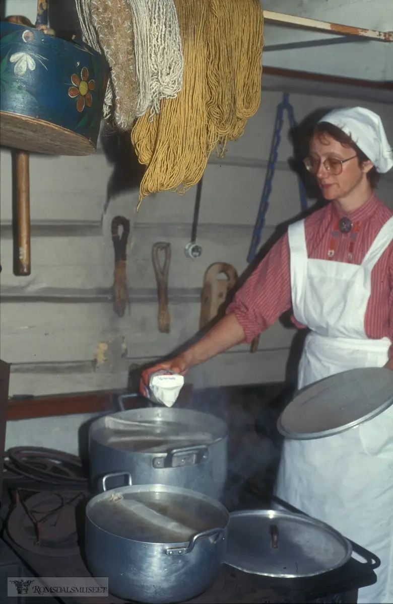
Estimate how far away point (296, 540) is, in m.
1.500
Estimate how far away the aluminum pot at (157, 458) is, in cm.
161.6
